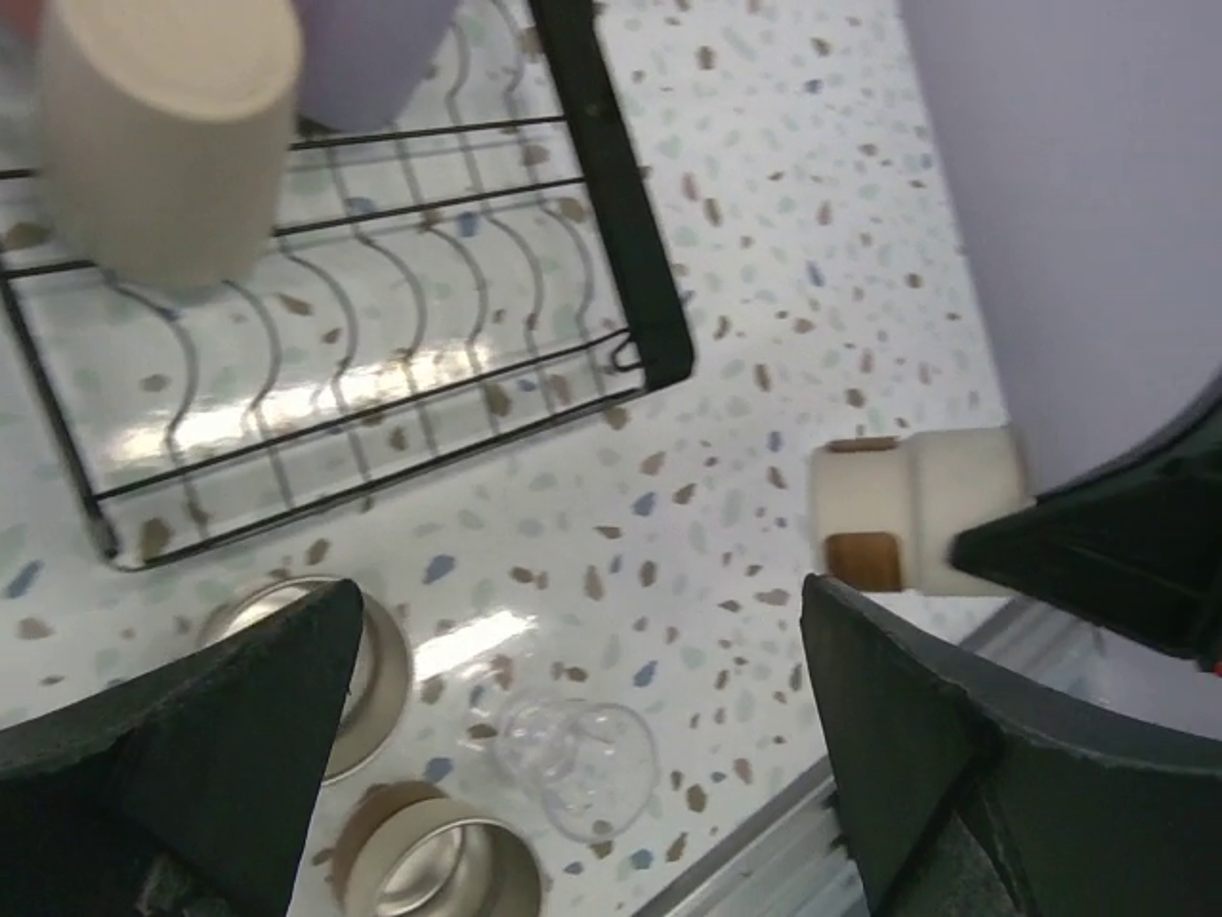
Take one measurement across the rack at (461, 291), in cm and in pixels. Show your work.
True size ≈ 28.9 cm
Opposite edges: (34, 389), (640, 172)
Apparent size = √((640 − 34)² + (389 − 172)²) = 644 px
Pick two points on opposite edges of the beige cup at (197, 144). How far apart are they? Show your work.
True size ≈ 7.6 cm
Opposite edges: (44, 144), (287, 144)
Apparent size = 287 − 44 = 243 px
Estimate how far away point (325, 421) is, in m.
0.361
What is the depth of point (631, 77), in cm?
48.3
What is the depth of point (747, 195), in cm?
53.2
